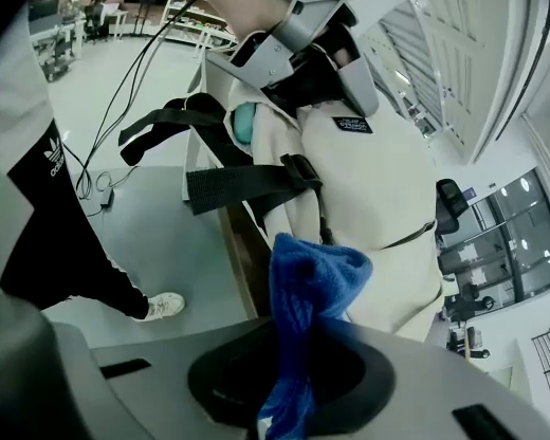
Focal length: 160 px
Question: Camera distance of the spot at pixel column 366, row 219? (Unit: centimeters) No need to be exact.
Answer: It's roughly 13 cm from the lens.

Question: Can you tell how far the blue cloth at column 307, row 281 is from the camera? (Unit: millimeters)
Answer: 86 mm from the camera.

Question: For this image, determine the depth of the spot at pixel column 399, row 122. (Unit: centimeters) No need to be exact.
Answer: It's roughly 18 cm from the lens.

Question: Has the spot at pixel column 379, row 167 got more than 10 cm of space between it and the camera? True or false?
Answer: true

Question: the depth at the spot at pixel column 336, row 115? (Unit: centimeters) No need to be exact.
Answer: That's 16 cm.

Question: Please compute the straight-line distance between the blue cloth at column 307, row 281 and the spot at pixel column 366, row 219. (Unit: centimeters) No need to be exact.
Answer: roughly 9 cm

